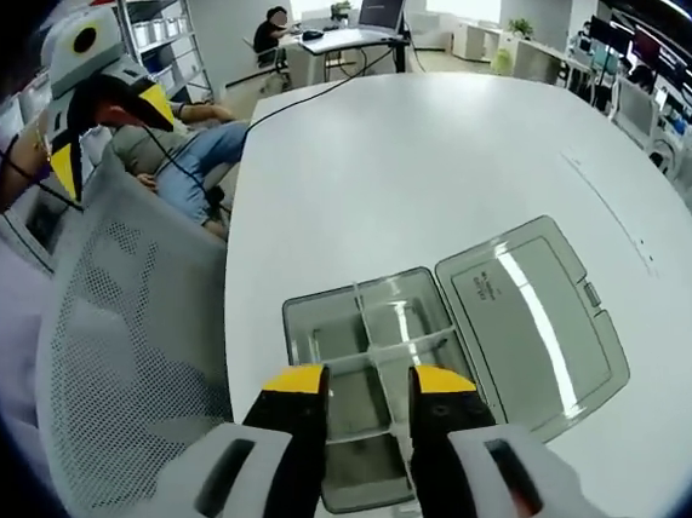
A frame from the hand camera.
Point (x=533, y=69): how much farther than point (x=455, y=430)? 2.127 meters
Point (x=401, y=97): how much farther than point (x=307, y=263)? 0.210 meters
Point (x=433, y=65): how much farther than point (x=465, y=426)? 2.680 meters
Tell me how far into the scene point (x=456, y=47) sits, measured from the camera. 2.989 meters
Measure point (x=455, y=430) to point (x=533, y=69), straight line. 4.486 meters
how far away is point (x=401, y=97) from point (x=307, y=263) 0.447 meters
